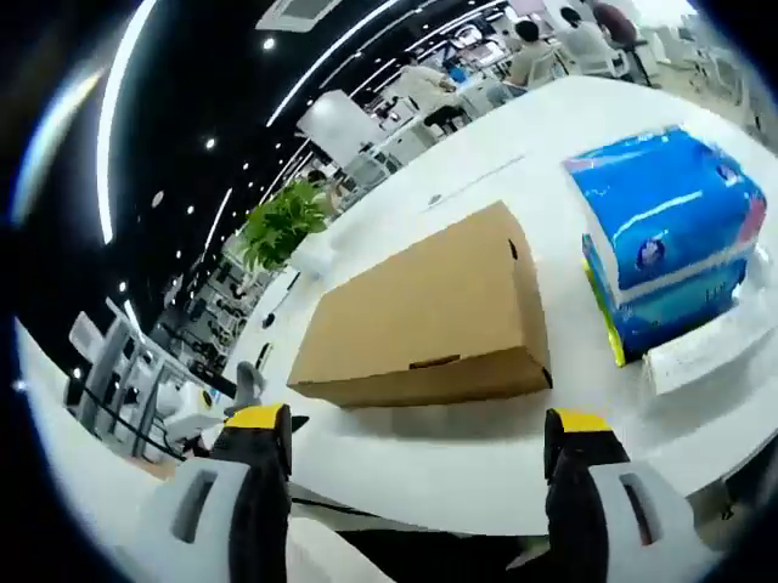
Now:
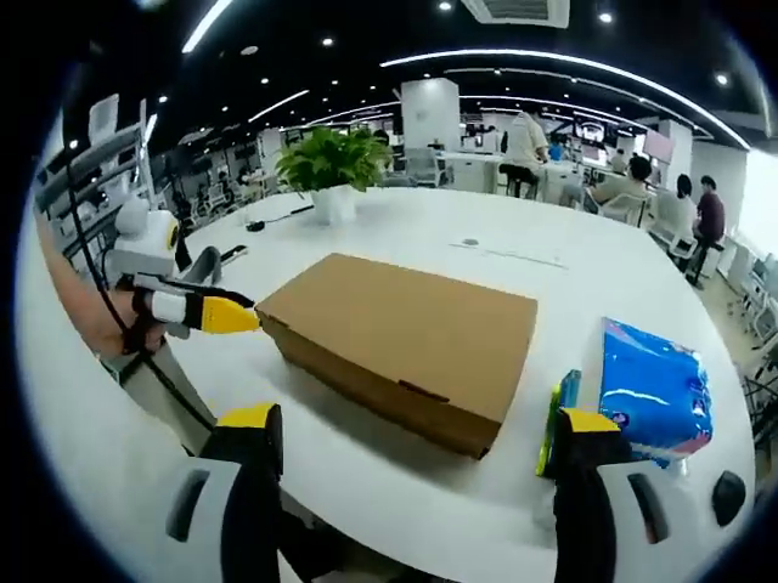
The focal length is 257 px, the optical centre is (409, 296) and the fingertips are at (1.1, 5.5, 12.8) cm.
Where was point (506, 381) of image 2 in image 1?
[506, 298]
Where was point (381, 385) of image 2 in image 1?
[406, 379]
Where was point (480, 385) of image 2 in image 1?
[487, 318]
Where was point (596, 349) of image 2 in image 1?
[580, 198]
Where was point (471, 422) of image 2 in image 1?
[504, 359]
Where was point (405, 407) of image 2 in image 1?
[442, 385]
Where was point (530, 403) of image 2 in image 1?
[570, 297]
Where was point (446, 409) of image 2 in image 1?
[472, 364]
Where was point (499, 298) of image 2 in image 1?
[468, 224]
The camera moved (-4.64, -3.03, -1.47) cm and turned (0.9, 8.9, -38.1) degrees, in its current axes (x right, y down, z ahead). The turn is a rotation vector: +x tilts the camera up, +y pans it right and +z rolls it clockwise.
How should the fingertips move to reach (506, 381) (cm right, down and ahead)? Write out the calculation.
Match in image 1: (506, 298)
Lens distortion: too large to triangulate
Depth by eye ≈ 17.5 cm
Right of the camera ≈ 7.2 cm
Down from the camera ≈ 6.4 cm
From the fingertips = (right, down, depth) - fingertips = (7.2, 6.4, 17.5) - (1.1, 5.5, 12.8) = (6.1, 0.9, 4.7) cm
If I closed now, would that point be between the fingertips? no
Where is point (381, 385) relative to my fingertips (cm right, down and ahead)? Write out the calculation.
Match in image 1: (406, 379)
Lens distortion: small
Without the rotation = (406, 379) rotated by (-0.9, -8.9, 38.1) degrees = (314, 352)
Disparity in x = 314 - 381 = -67 px
Pixels from centre = 314 - 409 = -95 px
Depth = (focal length × move right - pixels from centre × move ahead) / disparity = (257 × (-4.64) - (-95) × (-1.47)) / (-67) = (-1192.48 - 139.65) / (-67) = -1332.13 / (-67) = 19.9 cm
Right of the camera ≈ -2.3 cm
Down from the camera ≈ 7.3 cm
From the fingertips = (right, down, depth) - fingertips = (-2.3, 7.3, 19.9) - (1.1, 5.5, 12.8) = (-3.4, 1.8, 7.1) cm
If I closed now, would that point be between the fingertips? no
